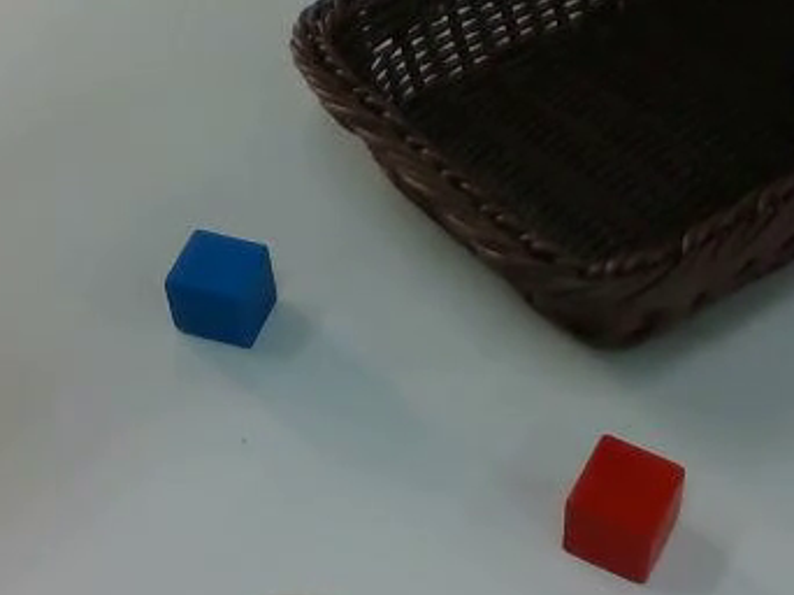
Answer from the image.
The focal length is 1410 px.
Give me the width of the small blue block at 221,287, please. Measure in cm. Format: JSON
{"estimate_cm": 4.1}
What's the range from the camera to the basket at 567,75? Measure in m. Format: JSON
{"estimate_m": 0.588}
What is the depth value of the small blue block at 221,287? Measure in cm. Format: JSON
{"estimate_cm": 49.4}
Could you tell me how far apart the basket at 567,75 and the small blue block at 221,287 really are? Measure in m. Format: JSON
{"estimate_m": 0.186}
